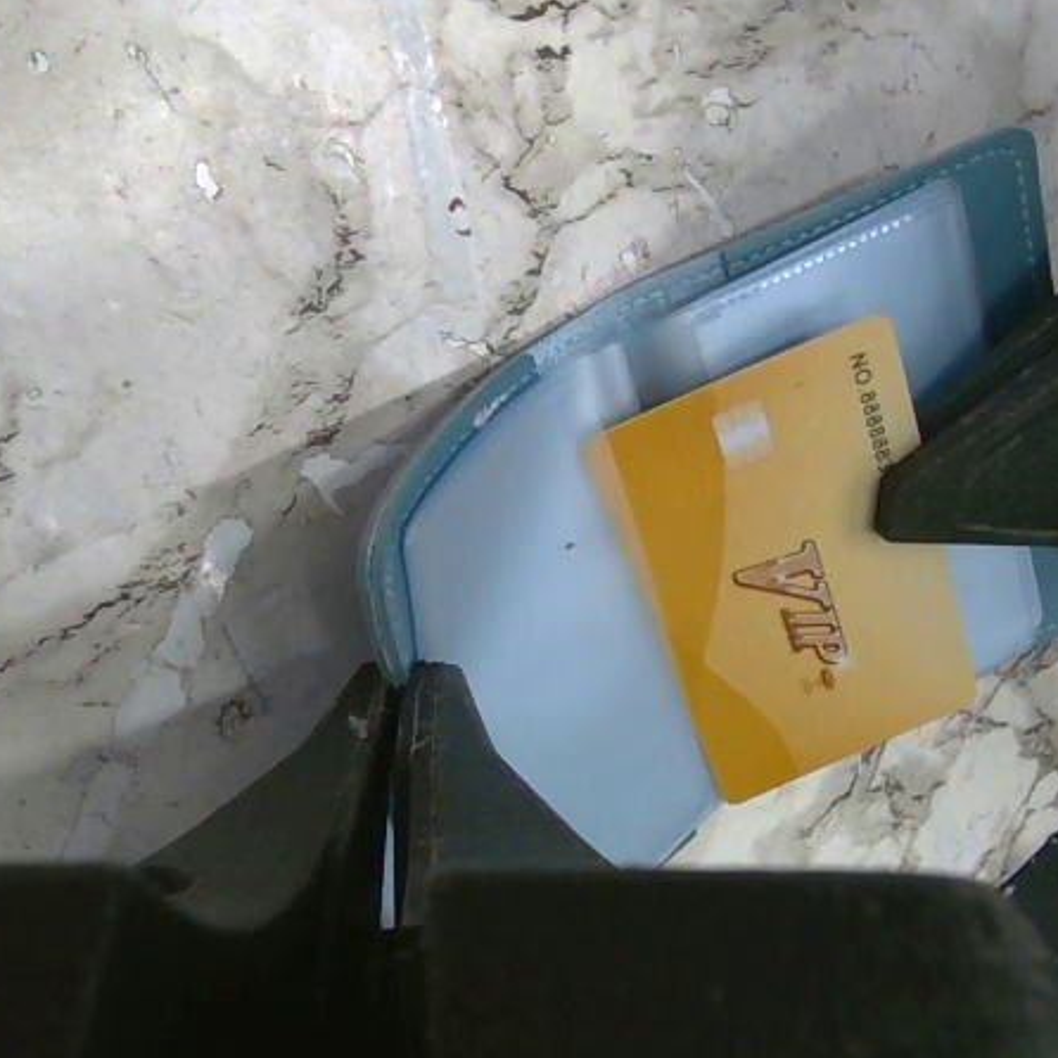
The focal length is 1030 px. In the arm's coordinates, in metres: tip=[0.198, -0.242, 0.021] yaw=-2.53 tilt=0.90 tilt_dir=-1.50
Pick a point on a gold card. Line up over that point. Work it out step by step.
Gold card: pixel (810, 610)
Where the gripper would land: (359, 668)
Error right in the image ≈ 0.080 m
Error up in the image ≈ 0.004 m
Image right, in the arm's axes = (cos(yaw), sin(yaw)) = (cos(-2.53), sin(-2.53)) = (-0.819, -0.574)
Image up, in the arm's axes = (-sin(yaw), cos(yaw)) = (0.574, -0.819)
Move = error right * image right + error up * image up = 0.080 * (-0.819, -0.574) + 0.004 * (0.574, -0.819) = (-0.063, -0.049) m
Target = tip + move = (0.198, -0.242) + (-0.063, -0.049) = (0.135, -0.291) m
Length of the move = sqrt((-0.063)^2 + (-0.049)^2) = 0.080 m
Lined up before moving (within 0.02 m)? 0.080 >= 0.02, so no
